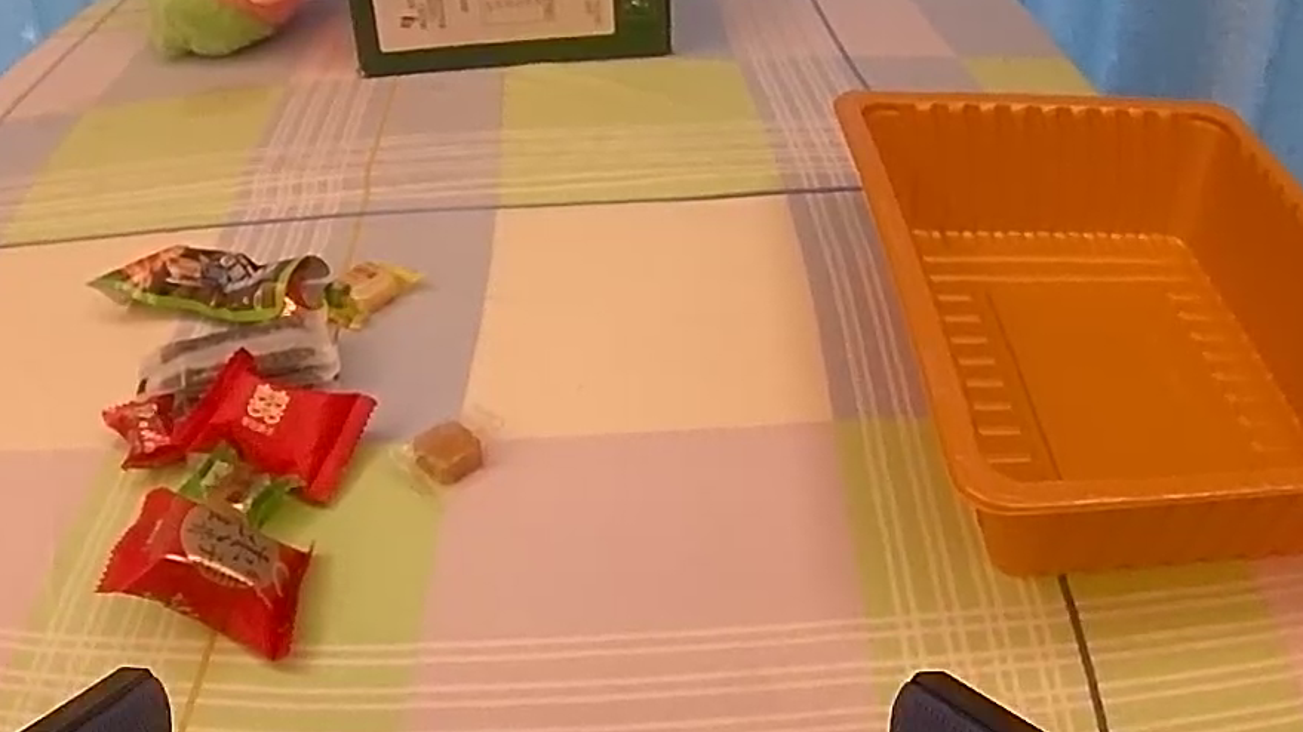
Prompt: Suppose the picture is mirrored top-to-bottom. Is the small brown candy located at x=446, y=451 then to the left or right of the red packet located at x=208, y=569?
A) right B) left
Response: A)

Prompt: If the gripper drifted off the red packet located at x=208, y=569 and ended up over the small brown candy located at x=446, y=451, which way did it drift, left or right?
A) right B) left
Response: A)

